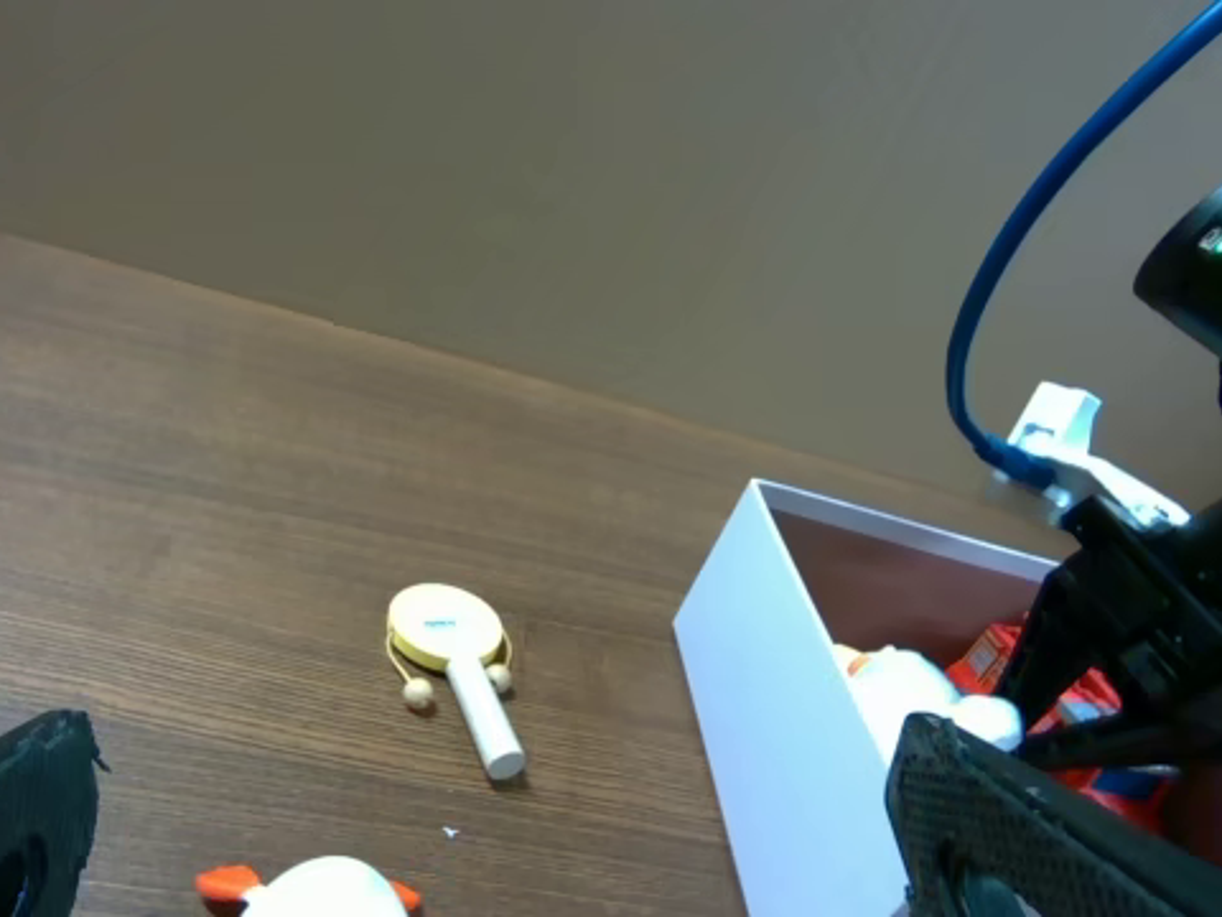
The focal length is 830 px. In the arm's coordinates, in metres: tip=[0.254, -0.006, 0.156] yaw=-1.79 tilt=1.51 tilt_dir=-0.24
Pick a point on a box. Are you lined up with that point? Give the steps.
Box: at (793, 775)
Going straight down, the gripper lands: below the image
Offset right in the image: about 0.141 m
Offset up in the image: about 0.124 m
Image right, in the arm's axes = (cos(yaw), sin(yaw)) = (cos(-1.79), sin(-1.79)) = (-0.217, -0.976)
Image up, in the arm's axes = (-sin(yaw), cos(yaw)) = (0.976, -0.217)
Move = offset right * image right + offset up * image up = 0.141 * (-0.217, -0.976) + 0.124 * (0.976, -0.217) = (0.090, -0.165) m
Goal = tip + move = (0.254, -0.006) + (0.090, -0.165) = (0.344, -0.171) m
Length of the move = sqrt(0.090^2 + (-0.165)^2) = 0.188 m
Lined up (within 0.02 m)? 0.188 >= 0.02, so no
